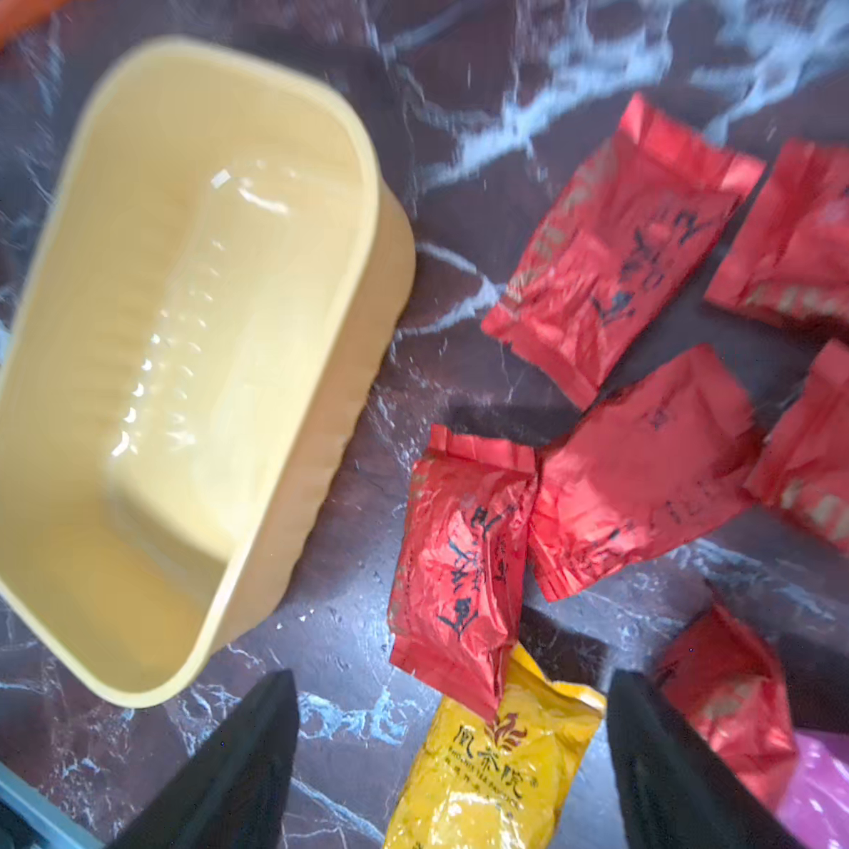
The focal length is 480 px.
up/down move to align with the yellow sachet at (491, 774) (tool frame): down 0.099 m
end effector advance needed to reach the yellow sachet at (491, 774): 0.042 m
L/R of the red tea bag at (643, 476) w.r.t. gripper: right
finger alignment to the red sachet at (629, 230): right 0.063 m, then up 0.068 m
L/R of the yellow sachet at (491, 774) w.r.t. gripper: right
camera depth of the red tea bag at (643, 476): 0.171 m
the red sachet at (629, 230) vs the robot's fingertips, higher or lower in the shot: higher
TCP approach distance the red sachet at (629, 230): 0.121 m
